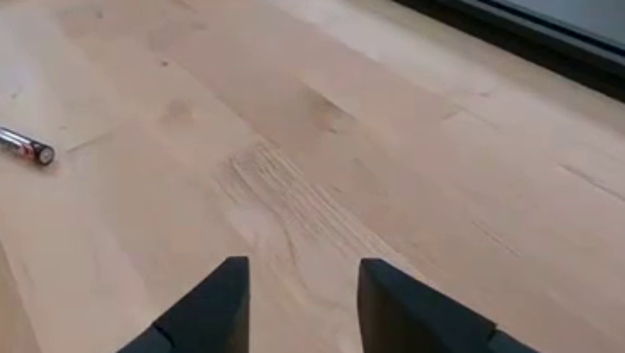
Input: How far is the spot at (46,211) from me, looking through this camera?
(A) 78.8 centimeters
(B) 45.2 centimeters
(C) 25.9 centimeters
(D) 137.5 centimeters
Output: (C)
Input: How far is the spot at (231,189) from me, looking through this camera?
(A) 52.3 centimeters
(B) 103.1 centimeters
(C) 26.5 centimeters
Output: (C)
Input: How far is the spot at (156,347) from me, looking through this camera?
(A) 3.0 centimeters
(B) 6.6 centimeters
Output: (B)
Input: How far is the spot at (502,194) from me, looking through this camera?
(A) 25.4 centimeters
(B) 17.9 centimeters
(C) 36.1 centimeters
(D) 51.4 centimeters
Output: (A)
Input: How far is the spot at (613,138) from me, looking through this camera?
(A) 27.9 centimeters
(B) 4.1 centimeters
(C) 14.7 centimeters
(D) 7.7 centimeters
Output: (A)
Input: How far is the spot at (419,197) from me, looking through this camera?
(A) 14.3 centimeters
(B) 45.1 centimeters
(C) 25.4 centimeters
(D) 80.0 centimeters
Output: (C)
